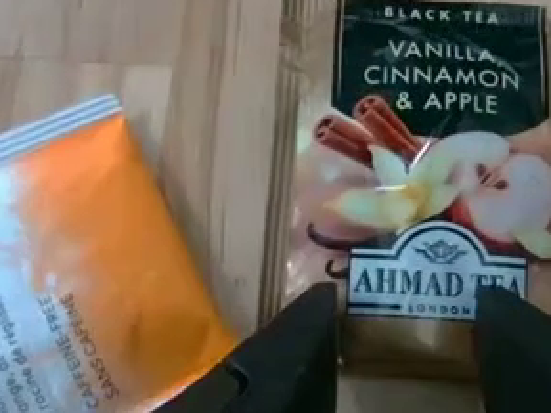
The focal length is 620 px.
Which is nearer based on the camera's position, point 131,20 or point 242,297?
point 242,297

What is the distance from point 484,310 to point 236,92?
65 mm

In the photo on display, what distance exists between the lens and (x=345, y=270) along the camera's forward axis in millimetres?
111

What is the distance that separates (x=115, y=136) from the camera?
0.121 meters

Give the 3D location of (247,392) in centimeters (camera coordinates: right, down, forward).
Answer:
(-0.3, 2.0, 6.9)

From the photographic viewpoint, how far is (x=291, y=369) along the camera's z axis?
2.89 inches

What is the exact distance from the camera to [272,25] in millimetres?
132

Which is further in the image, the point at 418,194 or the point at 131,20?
the point at 131,20

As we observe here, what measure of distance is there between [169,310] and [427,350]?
45 millimetres

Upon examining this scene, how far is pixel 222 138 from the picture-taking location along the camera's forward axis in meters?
0.124

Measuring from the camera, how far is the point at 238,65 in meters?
0.129

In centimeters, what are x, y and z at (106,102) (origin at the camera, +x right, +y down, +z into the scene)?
(-3.2, -2.0, 12.4)

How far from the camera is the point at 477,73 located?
0.119m

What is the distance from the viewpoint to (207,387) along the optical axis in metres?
0.071

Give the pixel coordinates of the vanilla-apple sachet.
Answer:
[435, 150]

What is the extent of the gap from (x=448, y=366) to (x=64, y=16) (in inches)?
4.08
